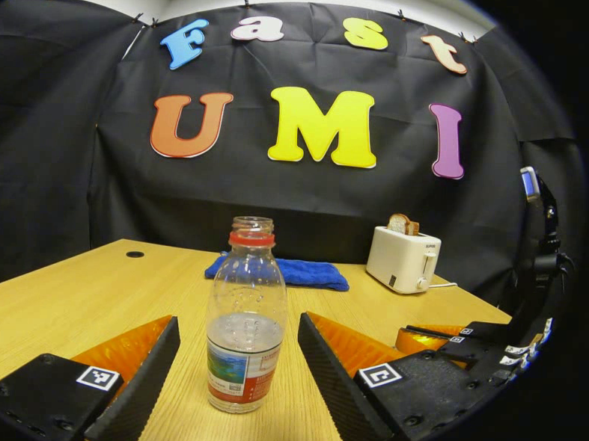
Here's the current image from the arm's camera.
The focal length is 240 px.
Q: Could you check if the spot at <300, 122> is closer to the camera than 0.4 m?
A) Yes B) No
A: B)
Q: Can you tell if the spot at <110, 124> is closer to the camera than the spot at <93, 259>?
A) Yes B) No
A: B)
Q: Who's closer to the camera, the spot at <313, 350> or the spot at <155, 255>?
A) the spot at <155, 255> B) the spot at <313, 350>
A: B)
Q: The spot at <370, 358> further away than the spot at <295, 348>?
A) No B) Yes
A: A)
Q: Not the pixel distance, the real one: how far is the spot at <155, 255> from the spot at <295, 348>?
A) 0.297 m B) 0.477 m
A: B)
Q: What distance separates the spot at <313, 350> from the spot at <370, 358>?
A) 0.063 m B) 0.023 m C) 0.038 m
A: C)
